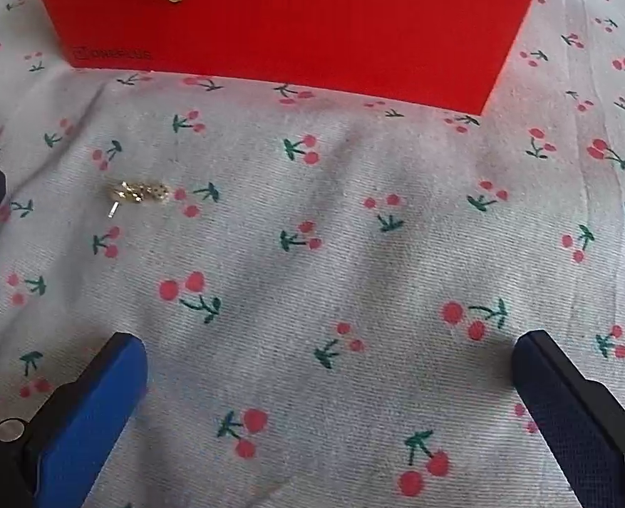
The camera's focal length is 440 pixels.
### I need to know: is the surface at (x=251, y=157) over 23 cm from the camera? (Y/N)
N

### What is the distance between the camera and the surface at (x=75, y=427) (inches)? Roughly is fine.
3 in

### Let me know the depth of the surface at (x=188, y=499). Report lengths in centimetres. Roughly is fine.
9 cm

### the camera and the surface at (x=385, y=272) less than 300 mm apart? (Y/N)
Y

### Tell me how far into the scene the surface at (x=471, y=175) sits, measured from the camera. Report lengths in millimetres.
131 mm

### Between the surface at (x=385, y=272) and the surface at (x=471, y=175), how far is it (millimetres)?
44 mm

